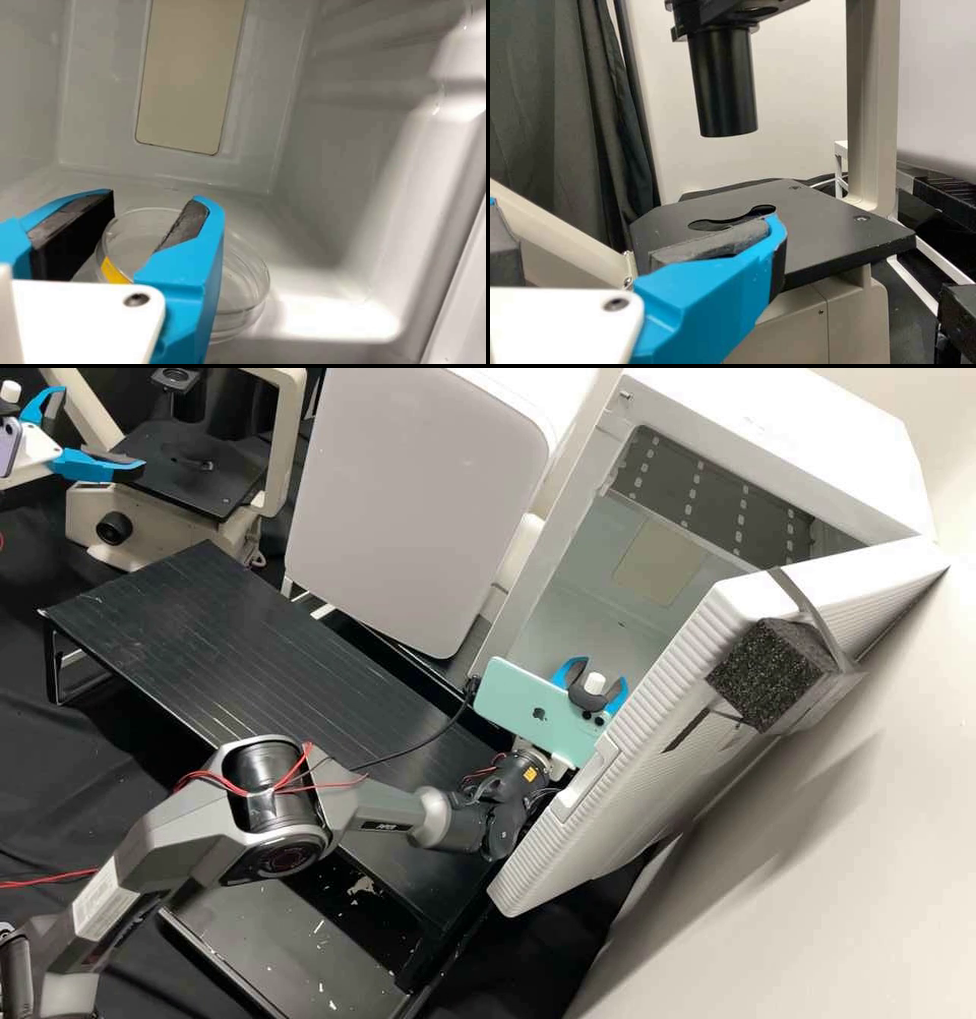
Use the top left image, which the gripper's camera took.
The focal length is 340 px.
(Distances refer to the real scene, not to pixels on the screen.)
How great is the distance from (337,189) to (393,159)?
0.061 metres

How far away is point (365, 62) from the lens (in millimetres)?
247

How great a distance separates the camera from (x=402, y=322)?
181mm

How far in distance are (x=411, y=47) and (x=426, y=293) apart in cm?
13.9

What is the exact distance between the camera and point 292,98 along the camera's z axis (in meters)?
0.349

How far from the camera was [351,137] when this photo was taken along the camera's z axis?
0.824 feet

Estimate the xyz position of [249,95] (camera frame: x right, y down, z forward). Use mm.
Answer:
(7, -86, 346)

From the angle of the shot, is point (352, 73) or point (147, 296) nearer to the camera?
point (147, 296)

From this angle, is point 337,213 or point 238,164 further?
point 238,164

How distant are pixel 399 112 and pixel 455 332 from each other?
121mm

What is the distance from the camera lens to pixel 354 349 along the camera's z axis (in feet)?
0.582

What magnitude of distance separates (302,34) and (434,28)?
17.0 centimetres

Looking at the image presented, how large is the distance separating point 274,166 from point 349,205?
134 mm

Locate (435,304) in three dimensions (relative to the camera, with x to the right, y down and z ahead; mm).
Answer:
(98, 63, 175)

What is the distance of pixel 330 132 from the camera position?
0.282 meters

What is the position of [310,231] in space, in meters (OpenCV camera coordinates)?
(0.056, 0.042, 0.286)

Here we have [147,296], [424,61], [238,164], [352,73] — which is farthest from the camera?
[238,164]

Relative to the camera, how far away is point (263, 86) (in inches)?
13.60

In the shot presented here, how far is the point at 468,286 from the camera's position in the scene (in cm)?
16.0

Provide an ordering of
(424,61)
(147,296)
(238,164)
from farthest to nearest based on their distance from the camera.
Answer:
(238,164)
(424,61)
(147,296)

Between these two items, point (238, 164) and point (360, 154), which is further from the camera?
point (238, 164)

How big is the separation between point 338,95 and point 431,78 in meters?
0.097

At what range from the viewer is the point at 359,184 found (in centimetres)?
23.4
